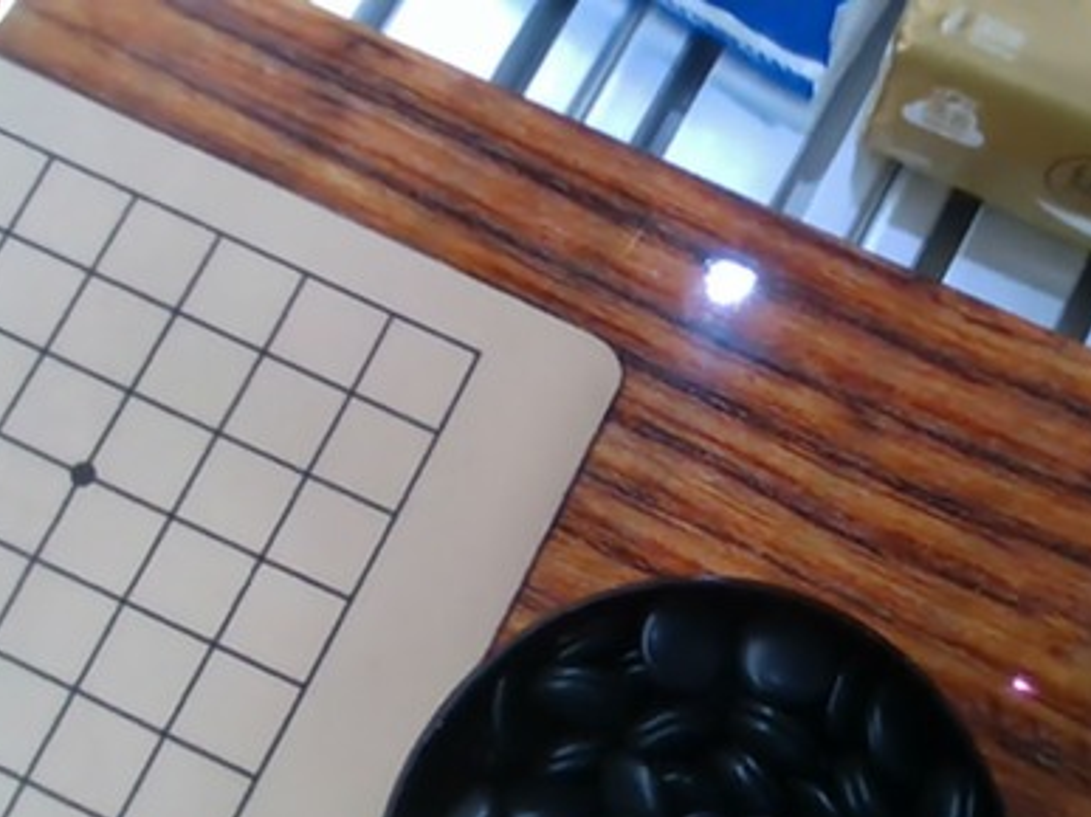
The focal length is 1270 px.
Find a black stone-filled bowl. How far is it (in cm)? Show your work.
Pixel: (697, 705)
Edge pixels: (415, 750), (967, 738)
Size in the image = √((967 − 415)² + (750 − 738)²) = 552 px
Real size ≈ 11.1 cm
Depth = focal length × real size ÷ size in the image = 1270 × 11.1 ÷ 552 = 25.5 cm
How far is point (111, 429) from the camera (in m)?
0.309
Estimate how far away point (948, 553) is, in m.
0.314
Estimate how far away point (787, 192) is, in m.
0.332
